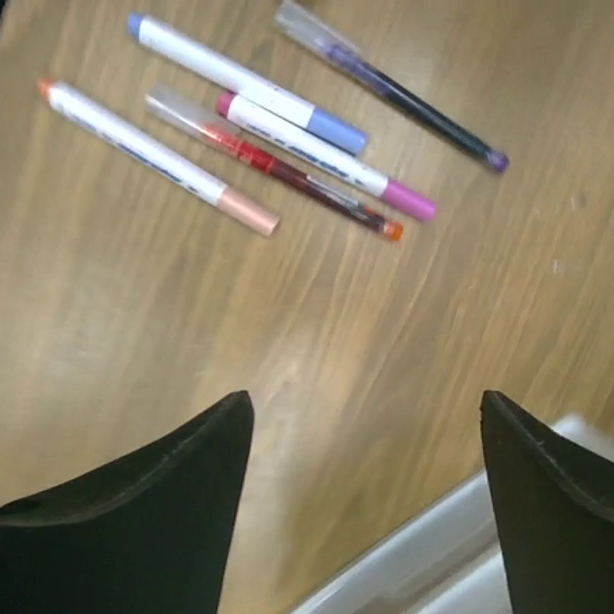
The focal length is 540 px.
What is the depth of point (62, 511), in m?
0.073
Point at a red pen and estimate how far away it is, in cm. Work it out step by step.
Pixel: (167, 103)
Opposite edges: (148, 94), (400, 236)
Size in pixels = sqrt((400 - 148)^2 + (236 - 94)^2) = 289 px
True size ≈ 14.2 cm
Depth = focal length * true size / size in pixels = 540 * 14.2 / 289 = 26.5 cm
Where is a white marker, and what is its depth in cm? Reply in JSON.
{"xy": [62, 97], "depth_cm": 24.8}
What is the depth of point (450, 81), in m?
0.292
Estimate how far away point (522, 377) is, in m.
0.333
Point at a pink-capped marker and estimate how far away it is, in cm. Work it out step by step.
Pixel: (234, 106)
Opposite edges: (218, 99), (432, 215)
Size in pixels = sqrt((432 - 218)^2 + (215 - 99)^2) = 243 px
True size ≈ 12.3 cm
Depth = focal length * true size / size in pixels = 540 * 12.3 / 243 = 27.3 cm
